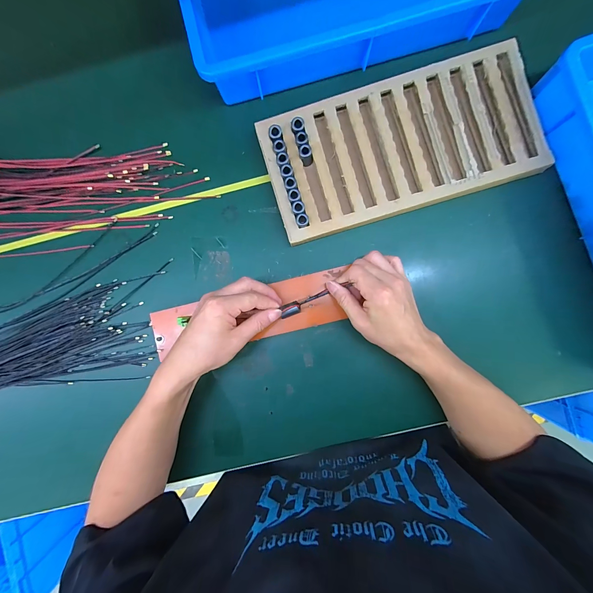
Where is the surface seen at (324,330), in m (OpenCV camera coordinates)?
(0.039, 0.047, 0.386)

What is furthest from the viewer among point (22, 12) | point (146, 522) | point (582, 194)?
point (22, 12)

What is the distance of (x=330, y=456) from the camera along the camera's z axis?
0.37 m

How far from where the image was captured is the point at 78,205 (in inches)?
16.29

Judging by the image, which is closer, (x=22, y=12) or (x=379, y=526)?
(x=379, y=526)

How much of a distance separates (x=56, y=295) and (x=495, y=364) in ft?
2.08

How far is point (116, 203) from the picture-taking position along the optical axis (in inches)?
16.10

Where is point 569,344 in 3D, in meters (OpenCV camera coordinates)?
(0.371, 0.065, 0.374)

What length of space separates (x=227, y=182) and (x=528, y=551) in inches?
19.65

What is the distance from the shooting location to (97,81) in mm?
428

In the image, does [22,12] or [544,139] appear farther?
[22,12]

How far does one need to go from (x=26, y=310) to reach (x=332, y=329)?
0.45 metres

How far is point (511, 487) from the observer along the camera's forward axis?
27.7 cm

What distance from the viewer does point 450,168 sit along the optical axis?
0.37m

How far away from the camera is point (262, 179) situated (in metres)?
0.40

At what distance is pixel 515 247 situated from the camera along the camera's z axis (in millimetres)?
381

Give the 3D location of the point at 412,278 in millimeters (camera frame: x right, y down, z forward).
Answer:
(166, -26, 395)

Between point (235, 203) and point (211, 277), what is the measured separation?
0.11 meters

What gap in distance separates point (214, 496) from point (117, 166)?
0.48 meters

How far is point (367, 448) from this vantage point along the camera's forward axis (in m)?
0.37

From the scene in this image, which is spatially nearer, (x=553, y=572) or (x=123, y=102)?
(x=553, y=572)

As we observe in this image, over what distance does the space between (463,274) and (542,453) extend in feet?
0.73

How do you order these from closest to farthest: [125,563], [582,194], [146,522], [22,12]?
[125,563] < [146,522] < [582,194] < [22,12]
